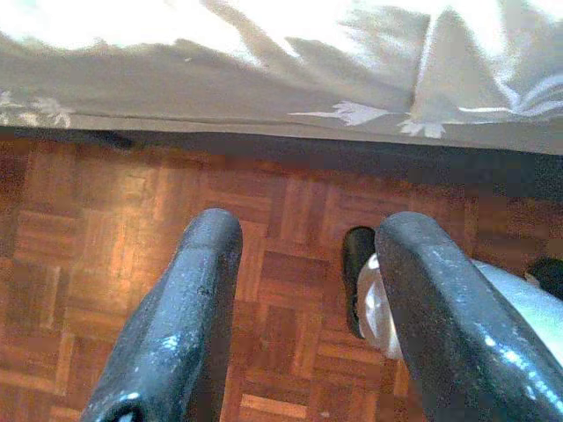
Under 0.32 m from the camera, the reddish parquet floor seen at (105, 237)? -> No.
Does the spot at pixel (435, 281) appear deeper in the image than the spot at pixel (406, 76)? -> No.
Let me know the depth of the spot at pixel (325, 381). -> Approximately 0.692 m.
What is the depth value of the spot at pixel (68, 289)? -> Approximately 0.731 m.
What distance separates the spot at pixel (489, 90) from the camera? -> Approximately 0.216 m.
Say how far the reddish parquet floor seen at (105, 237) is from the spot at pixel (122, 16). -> Approximately 0.563 m.
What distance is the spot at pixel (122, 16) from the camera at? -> Approximately 0.254 m.
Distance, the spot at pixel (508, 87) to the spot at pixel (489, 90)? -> Approximately 0.012 m.
